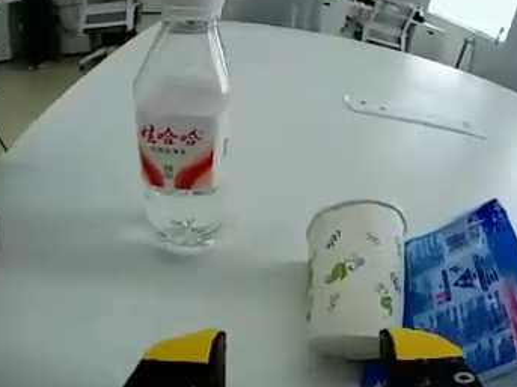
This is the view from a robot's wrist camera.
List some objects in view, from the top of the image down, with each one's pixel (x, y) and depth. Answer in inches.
- white plastic strip: [364, 106]; 19.4 in
- white paper cup: [356, 247]; 6.6 in

